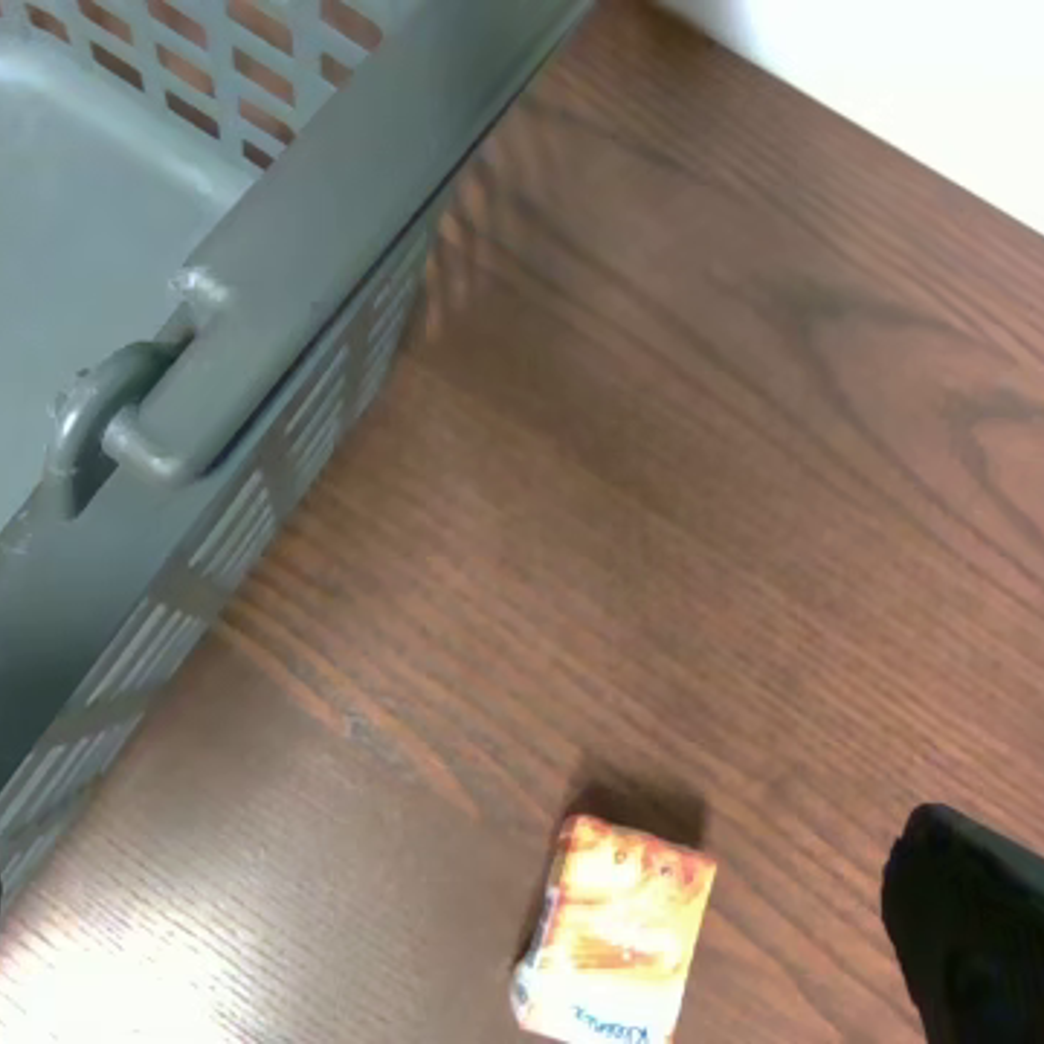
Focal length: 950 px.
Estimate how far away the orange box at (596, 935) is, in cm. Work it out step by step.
Actual size ≈ 5.2 cm
Opposite edges: (544, 919), (688, 964)
Apparent size = sqrt((688 - 544)^2 + (964 - 919)^2) = 151 px
Distance from the camera = focal length * actual size / apparent size = 950 * 5.2 / 151 = 32.7 cm
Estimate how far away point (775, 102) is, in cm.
42.9
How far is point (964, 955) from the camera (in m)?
0.083
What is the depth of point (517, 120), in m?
0.417
